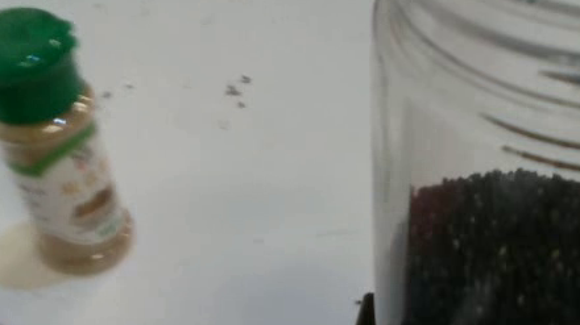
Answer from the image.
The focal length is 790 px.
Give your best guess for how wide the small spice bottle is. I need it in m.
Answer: About 0.032m.
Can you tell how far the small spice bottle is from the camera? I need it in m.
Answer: About 0.255m.
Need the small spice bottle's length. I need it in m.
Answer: About 0.107m.
